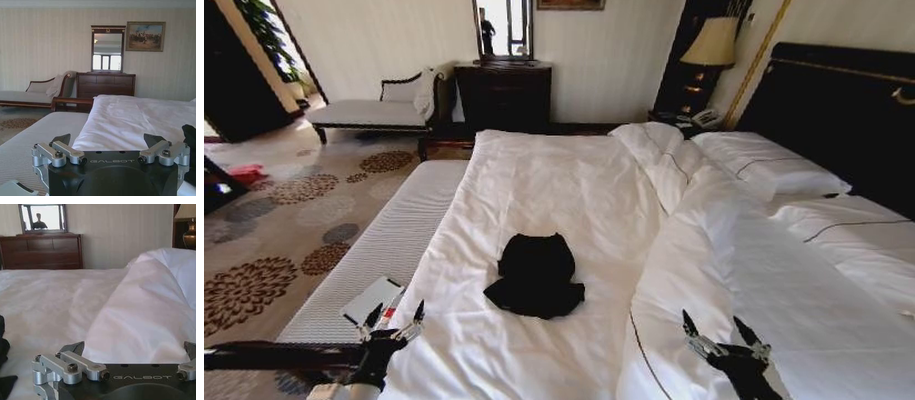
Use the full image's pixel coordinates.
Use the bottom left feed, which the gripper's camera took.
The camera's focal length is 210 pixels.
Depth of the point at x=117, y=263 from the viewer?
12.0 feet from the camera.

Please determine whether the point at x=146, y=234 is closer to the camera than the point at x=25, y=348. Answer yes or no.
no

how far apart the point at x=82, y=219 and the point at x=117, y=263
Roughly 3.0 feet in a straight line.

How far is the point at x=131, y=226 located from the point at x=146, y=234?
Approximately 0.9 feet.

